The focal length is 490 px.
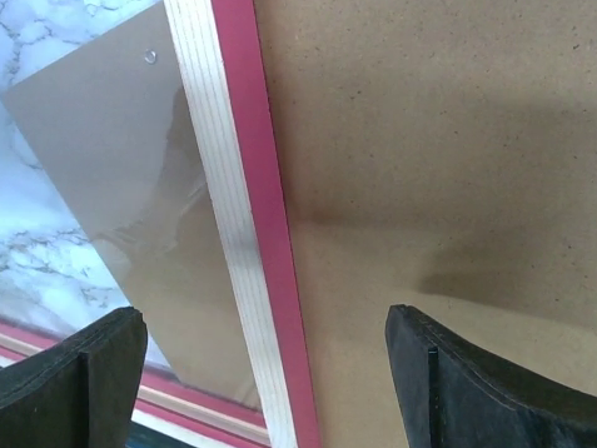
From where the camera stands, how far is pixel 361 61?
133 millimetres

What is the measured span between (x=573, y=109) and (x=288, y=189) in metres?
0.08

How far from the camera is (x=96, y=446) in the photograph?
106mm

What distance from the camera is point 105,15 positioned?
0.534 ft

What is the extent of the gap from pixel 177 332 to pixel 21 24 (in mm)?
146

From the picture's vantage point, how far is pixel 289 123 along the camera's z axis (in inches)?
5.96

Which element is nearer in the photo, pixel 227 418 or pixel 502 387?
pixel 502 387

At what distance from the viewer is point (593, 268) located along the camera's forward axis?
13.4 cm

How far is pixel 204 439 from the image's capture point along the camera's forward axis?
9.82 inches

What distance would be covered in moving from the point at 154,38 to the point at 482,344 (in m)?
0.15

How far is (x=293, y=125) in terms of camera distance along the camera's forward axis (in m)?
0.15

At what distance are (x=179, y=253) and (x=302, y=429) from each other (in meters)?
0.09

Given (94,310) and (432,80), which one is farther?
(94,310)

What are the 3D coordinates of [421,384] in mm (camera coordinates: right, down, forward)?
(29, 38, 115)

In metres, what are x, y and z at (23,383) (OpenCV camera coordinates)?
(-0.049, 0.028, 0.084)

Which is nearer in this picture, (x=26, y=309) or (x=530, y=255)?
(x=530, y=255)

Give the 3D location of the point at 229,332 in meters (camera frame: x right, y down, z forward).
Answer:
(-0.031, 0.049, 0.220)

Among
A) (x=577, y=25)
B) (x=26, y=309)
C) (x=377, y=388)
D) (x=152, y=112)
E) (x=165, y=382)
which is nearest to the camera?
(x=577, y=25)

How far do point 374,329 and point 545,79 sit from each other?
101 mm

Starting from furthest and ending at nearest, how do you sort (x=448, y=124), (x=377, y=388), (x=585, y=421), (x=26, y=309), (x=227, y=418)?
(x=26, y=309) → (x=227, y=418) → (x=377, y=388) → (x=448, y=124) → (x=585, y=421)

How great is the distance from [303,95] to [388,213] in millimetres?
43

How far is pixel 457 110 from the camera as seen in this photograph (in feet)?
0.42

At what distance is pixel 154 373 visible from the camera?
27.5cm
